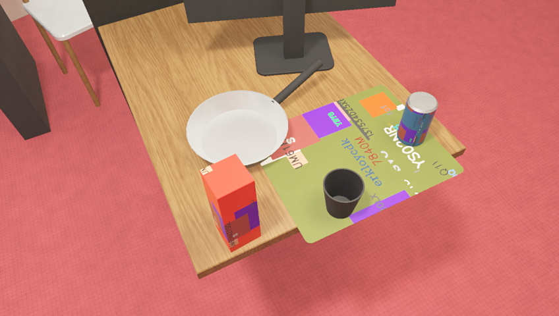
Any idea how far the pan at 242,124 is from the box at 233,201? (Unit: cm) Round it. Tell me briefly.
Roughly 37 cm.

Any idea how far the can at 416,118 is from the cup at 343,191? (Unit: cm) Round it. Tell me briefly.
Roughly 23 cm.

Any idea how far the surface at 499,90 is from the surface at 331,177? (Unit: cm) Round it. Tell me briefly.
Roughly 184 cm.

